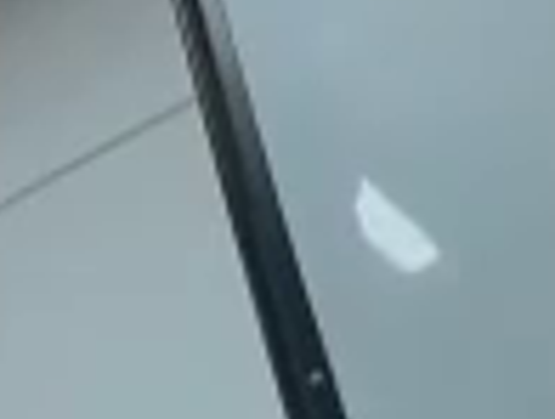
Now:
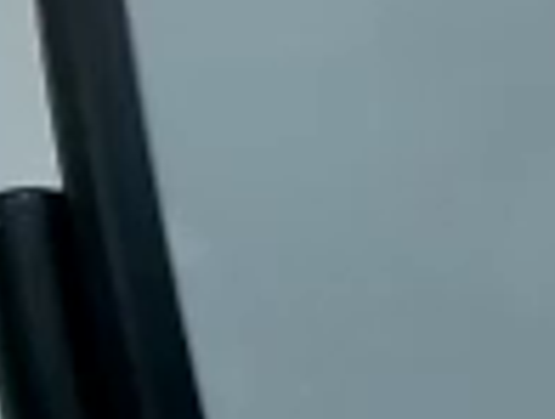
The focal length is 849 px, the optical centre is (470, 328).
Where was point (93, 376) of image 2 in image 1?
out of view
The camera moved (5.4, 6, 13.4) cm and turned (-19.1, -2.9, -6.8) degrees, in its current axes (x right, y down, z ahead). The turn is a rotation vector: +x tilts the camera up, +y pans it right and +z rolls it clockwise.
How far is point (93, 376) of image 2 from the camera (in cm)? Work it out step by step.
In image 1: out of view, so can't triangulate
Estimated depth ≈ 15.4 cm
